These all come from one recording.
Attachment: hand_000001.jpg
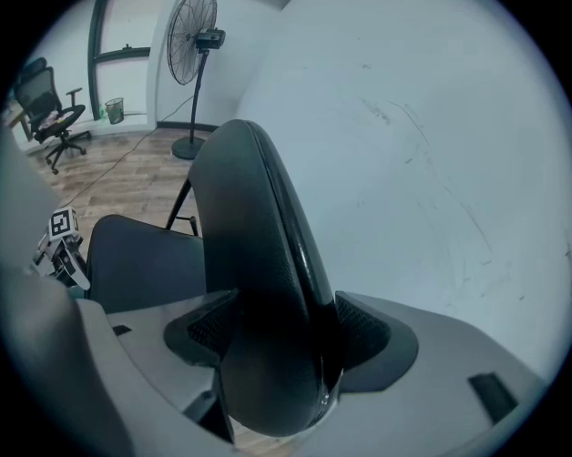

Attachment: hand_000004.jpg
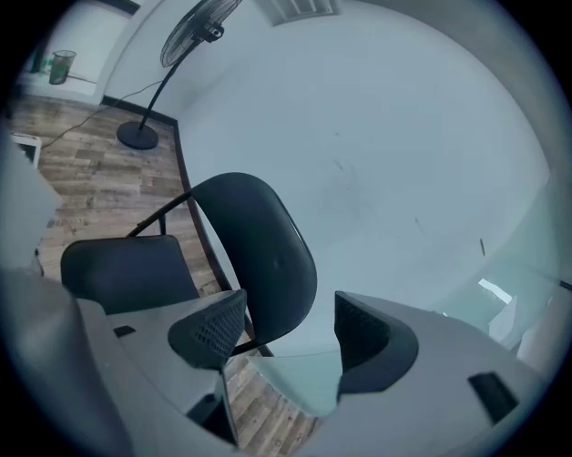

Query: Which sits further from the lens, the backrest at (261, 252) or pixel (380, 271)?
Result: Pixel (380, 271)
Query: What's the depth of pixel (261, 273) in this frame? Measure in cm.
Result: 29.1 centimeters
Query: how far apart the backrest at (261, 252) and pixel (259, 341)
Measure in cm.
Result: 22.1 centimeters
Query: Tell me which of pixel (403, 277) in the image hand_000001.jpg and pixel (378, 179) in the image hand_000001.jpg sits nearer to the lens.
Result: Pixel (403, 277) in the image hand_000001.jpg
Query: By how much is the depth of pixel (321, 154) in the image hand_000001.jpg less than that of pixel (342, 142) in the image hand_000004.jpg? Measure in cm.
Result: 19.3 centimeters
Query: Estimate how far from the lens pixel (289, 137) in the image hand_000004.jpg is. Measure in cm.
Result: 60.4 centimeters
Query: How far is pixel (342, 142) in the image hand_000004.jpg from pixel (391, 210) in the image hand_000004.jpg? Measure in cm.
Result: 35.1 centimeters
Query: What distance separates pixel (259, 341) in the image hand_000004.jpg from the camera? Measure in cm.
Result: 27.7 centimeters
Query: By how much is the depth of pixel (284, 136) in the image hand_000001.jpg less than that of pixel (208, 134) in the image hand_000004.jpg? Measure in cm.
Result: 43.1 centimeters
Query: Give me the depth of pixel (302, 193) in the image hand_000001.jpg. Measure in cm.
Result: 39.4 centimeters
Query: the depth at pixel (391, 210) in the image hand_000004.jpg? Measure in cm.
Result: 45.9 centimeters
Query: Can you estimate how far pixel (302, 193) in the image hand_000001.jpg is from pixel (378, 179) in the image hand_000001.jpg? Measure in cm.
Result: 21.6 centimeters
